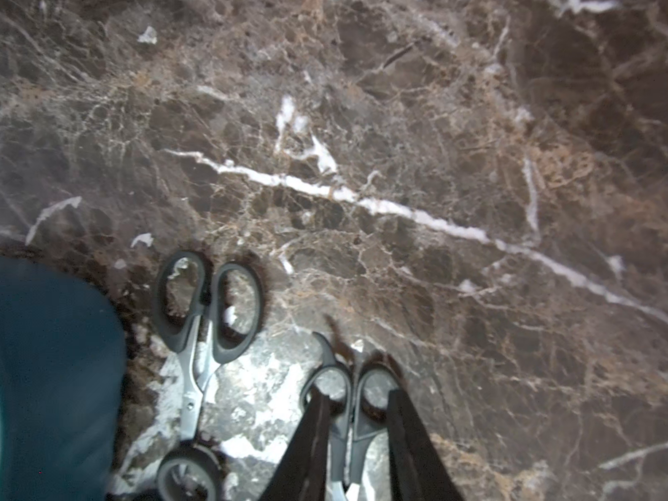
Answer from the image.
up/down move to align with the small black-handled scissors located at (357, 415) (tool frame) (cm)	5.2 down
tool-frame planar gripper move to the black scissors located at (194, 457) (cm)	8.4 left, 7.1 down
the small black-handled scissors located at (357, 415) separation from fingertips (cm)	6.3
